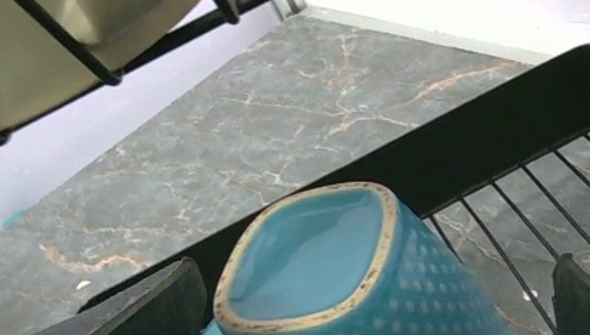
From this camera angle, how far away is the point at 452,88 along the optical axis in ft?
1.414

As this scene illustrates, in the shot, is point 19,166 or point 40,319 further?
point 19,166

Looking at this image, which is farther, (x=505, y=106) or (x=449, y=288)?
(x=505, y=106)

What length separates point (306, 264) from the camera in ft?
0.530

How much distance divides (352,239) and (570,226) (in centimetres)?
16.5

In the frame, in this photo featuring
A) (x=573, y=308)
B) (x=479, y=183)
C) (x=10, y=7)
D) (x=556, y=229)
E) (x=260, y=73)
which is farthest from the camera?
(x=260, y=73)

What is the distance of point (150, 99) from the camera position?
28.13 inches

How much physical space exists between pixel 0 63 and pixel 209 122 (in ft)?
1.549

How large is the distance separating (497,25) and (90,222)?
36.3 cm

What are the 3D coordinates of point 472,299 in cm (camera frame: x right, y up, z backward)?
(4.8, -3.5, -15.9)

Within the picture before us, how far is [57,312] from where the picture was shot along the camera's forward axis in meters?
0.452

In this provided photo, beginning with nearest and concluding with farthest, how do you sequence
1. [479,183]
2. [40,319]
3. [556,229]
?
[556,229], [479,183], [40,319]

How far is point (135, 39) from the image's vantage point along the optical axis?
0.107 meters

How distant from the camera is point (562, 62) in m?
0.279

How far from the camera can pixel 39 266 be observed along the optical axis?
0.516m

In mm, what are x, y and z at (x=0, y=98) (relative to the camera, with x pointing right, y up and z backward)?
(-47, 11, -107)

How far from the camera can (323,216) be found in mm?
171

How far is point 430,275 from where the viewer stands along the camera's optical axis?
0.494 ft

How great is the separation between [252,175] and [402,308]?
1.085ft

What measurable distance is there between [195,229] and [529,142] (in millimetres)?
246

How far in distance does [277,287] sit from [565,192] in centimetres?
19.1

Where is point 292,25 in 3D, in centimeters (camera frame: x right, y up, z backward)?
(0.0, 14.9, -66.7)

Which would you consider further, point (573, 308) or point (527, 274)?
point (527, 274)
